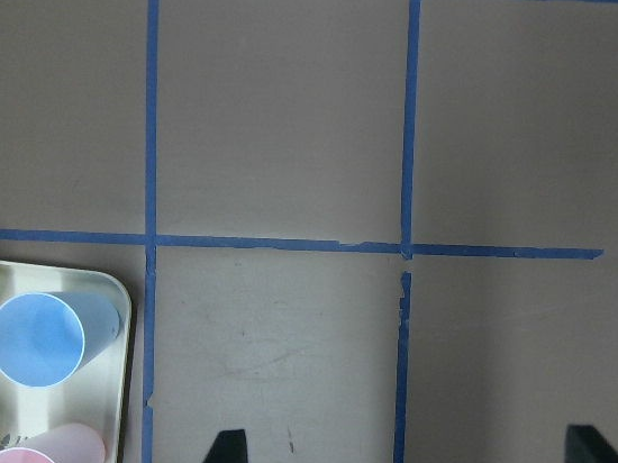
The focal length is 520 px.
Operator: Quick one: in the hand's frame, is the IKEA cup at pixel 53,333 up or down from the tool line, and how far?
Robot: 4.8cm down
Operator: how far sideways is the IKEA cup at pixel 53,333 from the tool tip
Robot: 28.9cm to the left
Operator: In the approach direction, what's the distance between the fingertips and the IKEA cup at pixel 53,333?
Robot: approx. 30.1cm
